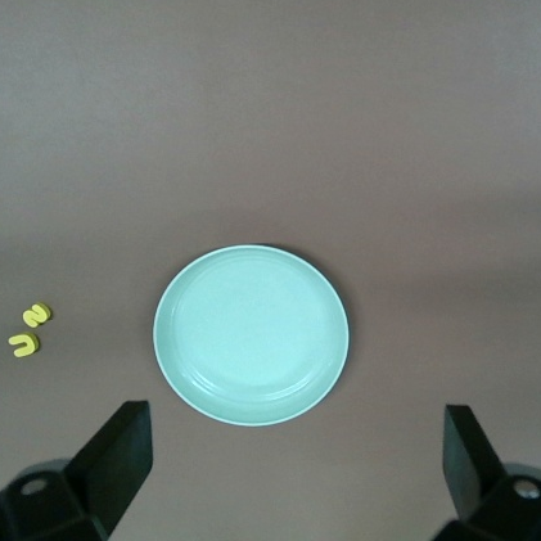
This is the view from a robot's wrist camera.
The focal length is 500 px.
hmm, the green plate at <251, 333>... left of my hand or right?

left

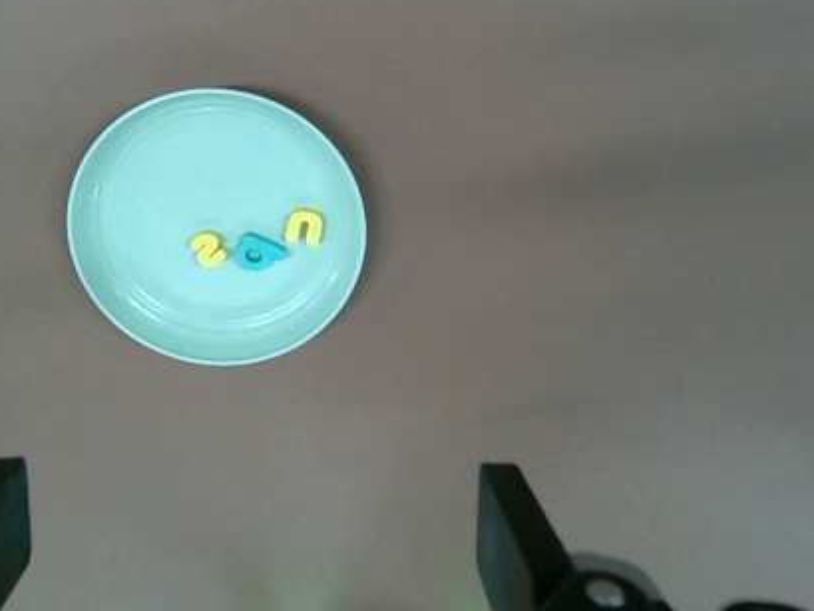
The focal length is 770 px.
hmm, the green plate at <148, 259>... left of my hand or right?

left

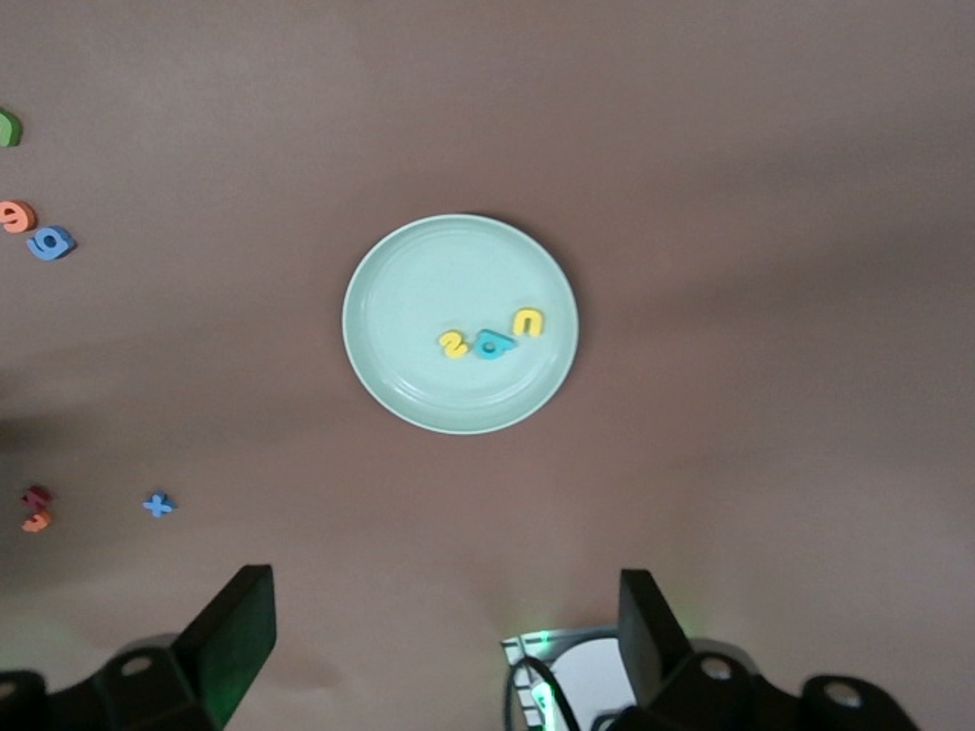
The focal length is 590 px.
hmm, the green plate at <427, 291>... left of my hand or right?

left

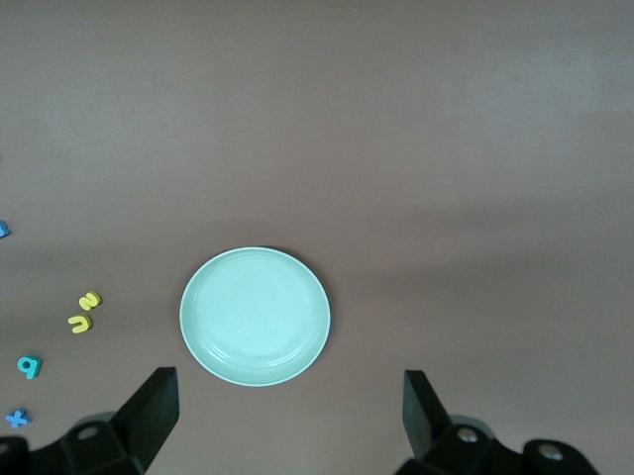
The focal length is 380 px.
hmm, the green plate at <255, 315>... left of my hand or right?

left

